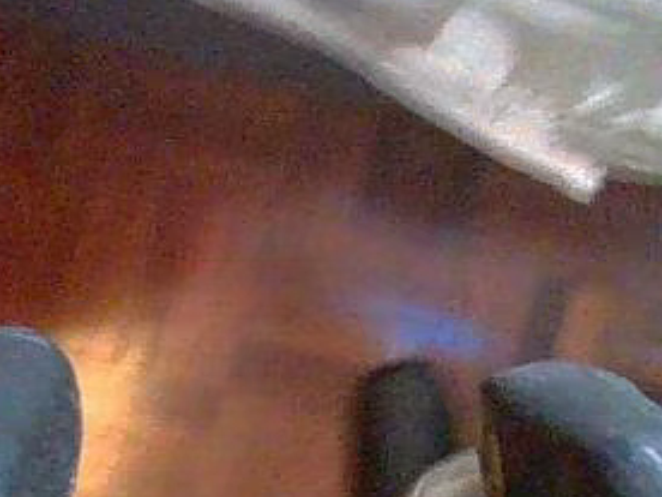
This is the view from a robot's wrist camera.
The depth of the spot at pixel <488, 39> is 12.2 inches.
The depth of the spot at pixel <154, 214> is 24.8 inches.
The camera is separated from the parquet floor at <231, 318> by 24.8 inches.
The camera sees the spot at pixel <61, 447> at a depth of 3.3 inches.
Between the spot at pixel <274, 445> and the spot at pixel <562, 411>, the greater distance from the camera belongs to the spot at pixel <274, 445>.
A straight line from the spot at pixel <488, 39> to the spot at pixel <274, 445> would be 15.0 inches long.
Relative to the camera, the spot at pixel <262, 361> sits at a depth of 24.8 inches.
